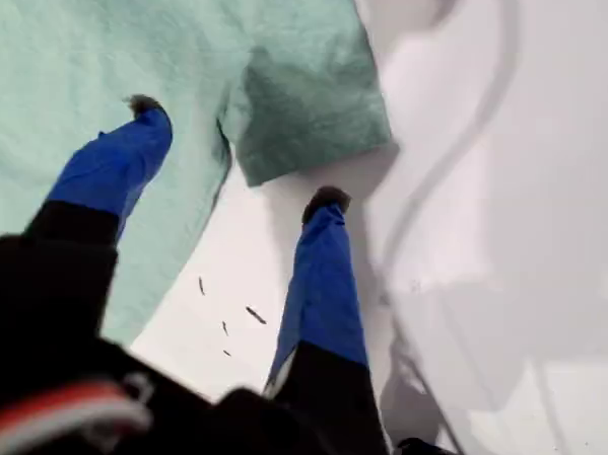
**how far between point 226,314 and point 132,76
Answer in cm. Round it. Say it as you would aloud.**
fifteen centimetres

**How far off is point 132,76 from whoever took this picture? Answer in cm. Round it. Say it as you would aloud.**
twenty-eight centimetres

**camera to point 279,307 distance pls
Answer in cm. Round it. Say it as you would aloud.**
thirty centimetres

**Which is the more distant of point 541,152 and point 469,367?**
point 469,367

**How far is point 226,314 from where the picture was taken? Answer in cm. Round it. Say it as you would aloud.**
thirty-one centimetres

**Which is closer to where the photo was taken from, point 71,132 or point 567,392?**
point 567,392

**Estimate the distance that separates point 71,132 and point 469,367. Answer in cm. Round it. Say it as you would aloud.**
twenty-seven centimetres

